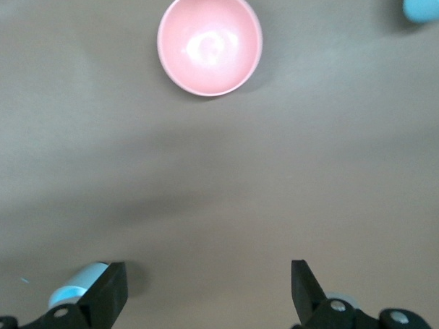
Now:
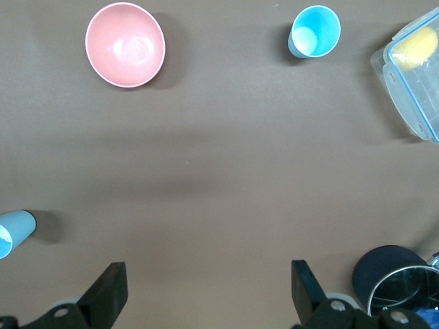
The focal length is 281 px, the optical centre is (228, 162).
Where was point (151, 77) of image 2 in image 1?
[244, 77]
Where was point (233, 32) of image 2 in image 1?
[331, 6]
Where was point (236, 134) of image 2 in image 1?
[345, 131]
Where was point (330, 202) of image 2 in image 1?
out of view
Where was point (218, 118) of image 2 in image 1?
[321, 116]
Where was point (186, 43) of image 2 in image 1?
[273, 28]
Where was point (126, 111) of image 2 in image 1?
[208, 125]
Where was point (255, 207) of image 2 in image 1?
[374, 215]
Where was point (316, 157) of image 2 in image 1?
out of view
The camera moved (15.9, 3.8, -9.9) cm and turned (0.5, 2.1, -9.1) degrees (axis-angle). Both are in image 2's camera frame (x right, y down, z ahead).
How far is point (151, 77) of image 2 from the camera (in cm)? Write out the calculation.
In image 1: (244, 77)
Lens distortion: small
Corrected for the turn = (244, 77) rotated by (-0.5, -2.1, 9.1) degrees = (247, 83)
Shift in x = 247 - 151 = 96 px
Pixels from centre = 247 - 228 = 19 px
Depth = (focal length × move right - pixels from centre × move ahead) / shift = (281 × 15.9 - 19 × (-9.9)) / 96 = (4467.9 - (-188.1)) / 96 = 4656 / 96 = 48.5 cm
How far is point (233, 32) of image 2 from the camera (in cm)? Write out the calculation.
In image 1: (331, 6)
Lens distortion: small
Corrected for the turn = (331, 6) rotated by (-0.5, -2.1, 9.1) degrees = (342, 28)
Shift in x = 342 - 233 = 109 px
Pixels from centre = 342 - 228 = 114 px
Depth = (focal length × move right - pixels from centre × move ahead) / shift = (281 × 15.9 - 114 × (-9.9)) / 109 = (4467.9 - (-1128.6)) / 109 = 5596.5 / 109 = 51.3 cm
